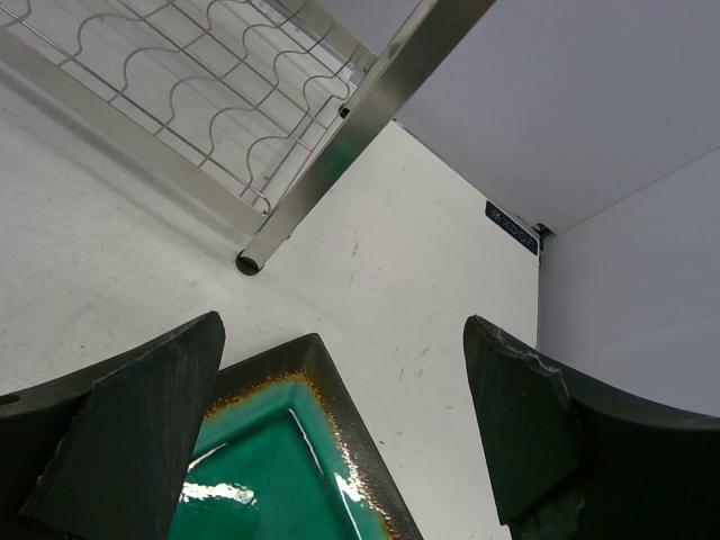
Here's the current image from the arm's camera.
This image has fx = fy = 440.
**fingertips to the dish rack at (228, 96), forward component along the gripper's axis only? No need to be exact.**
approximately 34 centimetres

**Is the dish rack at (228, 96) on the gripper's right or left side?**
left

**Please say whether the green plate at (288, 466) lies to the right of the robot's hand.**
no

